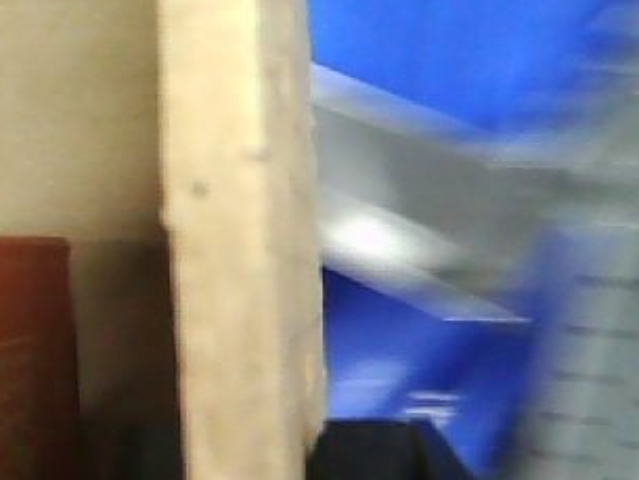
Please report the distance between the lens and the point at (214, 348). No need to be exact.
approximately 8 cm
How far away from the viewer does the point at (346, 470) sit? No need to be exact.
approximately 10 cm
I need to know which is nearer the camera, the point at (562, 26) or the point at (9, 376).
the point at (9, 376)
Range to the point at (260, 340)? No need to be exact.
approximately 8 cm
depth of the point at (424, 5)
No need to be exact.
approximately 46 cm
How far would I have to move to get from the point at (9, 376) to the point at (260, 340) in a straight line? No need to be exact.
approximately 10 cm
